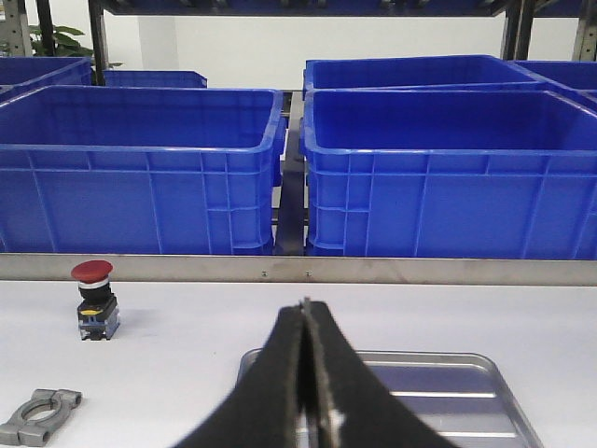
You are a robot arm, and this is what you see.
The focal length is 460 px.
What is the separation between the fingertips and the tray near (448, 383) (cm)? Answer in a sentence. Distance is 34.2 centimetres.
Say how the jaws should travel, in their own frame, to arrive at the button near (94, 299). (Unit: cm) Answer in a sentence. Shift 20.8 centimetres left, 17.3 centimetres down and 30.6 centimetres forward.
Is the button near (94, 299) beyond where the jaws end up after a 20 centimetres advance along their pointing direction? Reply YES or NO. YES.
